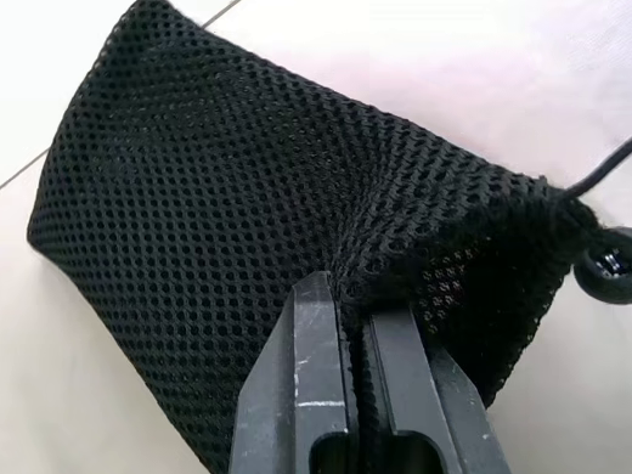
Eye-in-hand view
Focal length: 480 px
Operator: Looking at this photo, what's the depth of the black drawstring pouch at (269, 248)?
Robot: 120mm from the camera.
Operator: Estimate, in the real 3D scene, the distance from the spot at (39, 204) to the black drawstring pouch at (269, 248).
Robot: I'd say 90mm.
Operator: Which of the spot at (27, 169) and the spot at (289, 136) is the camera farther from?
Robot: I think the spot at (27, 169).
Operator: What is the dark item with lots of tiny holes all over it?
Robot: A black mesh drawstring pouch
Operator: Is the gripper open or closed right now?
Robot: Closed, pinching some fabric
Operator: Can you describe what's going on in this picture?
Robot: A gripper with dark, scuffed jaws is pinching the edge of a black mesh pouch near its opening. The pouch lies over a pale surface with thin dark lines, and a dark cord and a shiny round black piece are visible at the right.
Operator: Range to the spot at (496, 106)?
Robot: I'd estimate 131mm.
